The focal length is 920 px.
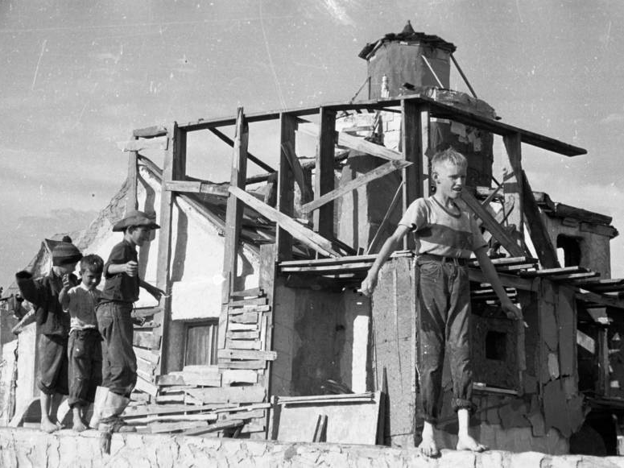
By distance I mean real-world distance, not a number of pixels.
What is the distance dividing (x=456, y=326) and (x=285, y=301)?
8840 millimetres

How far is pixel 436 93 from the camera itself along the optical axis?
2281 cm

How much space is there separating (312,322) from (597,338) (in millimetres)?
5945

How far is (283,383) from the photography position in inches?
545

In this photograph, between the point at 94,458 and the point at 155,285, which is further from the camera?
the point at 155,285

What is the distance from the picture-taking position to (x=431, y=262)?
5523 mm

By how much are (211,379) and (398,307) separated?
142 inches

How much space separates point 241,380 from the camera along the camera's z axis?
14.0 metres

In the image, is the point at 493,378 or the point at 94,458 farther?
the point at 493,378

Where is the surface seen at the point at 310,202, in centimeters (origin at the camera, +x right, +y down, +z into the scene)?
(-2, -48, 1402)

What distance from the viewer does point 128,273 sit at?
7.41 m

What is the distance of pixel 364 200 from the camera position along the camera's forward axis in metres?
16.0

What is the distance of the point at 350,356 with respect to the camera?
47.4 ft

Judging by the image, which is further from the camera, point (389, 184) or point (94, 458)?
point (389, 184)

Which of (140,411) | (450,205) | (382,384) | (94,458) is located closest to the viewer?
(450,205)

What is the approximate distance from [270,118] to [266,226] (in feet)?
7.30

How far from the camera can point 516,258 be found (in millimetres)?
12141

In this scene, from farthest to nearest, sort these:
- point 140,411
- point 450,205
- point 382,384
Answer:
point 140,411 → point 382,384 → point 450,205

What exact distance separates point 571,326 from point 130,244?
354 inches

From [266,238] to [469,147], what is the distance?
8720 mm

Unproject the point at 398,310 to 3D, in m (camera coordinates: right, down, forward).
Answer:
(1.17, 1.04, 12.43)

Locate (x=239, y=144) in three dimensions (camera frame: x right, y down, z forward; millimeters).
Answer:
(-1196, -1475, 15172)

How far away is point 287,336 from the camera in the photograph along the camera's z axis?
1410cm
